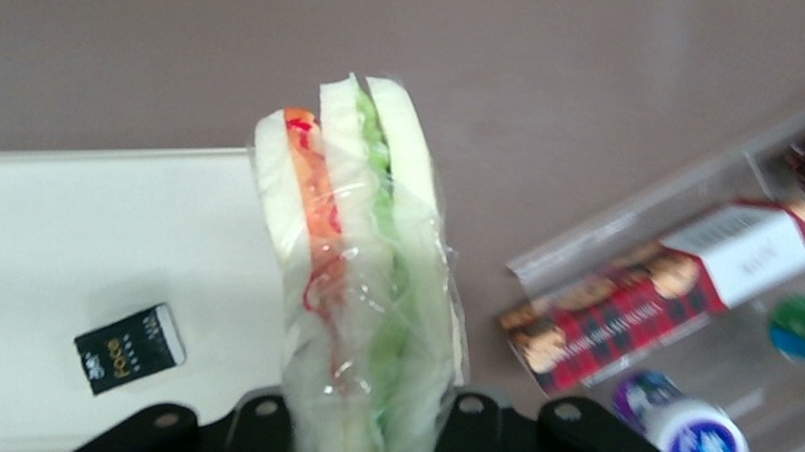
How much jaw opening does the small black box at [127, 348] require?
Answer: 5.2 cm
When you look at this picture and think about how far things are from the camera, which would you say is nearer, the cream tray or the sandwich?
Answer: The sandwich
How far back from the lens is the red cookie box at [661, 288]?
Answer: 40.0 cm
